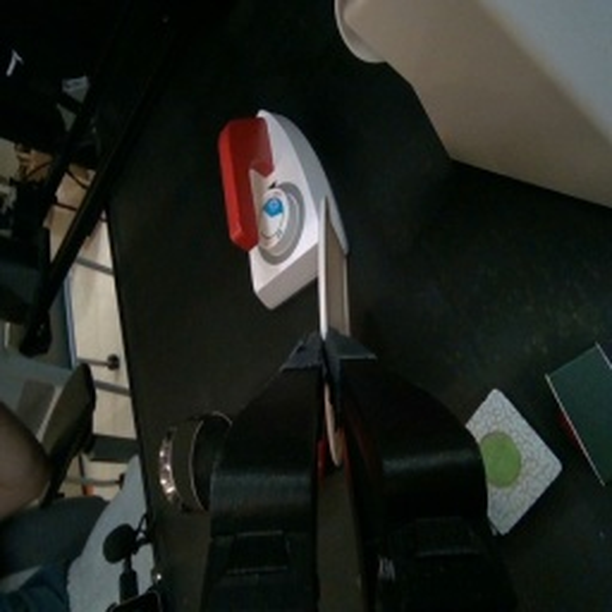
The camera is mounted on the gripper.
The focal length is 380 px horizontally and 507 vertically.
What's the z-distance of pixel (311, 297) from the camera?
300mm
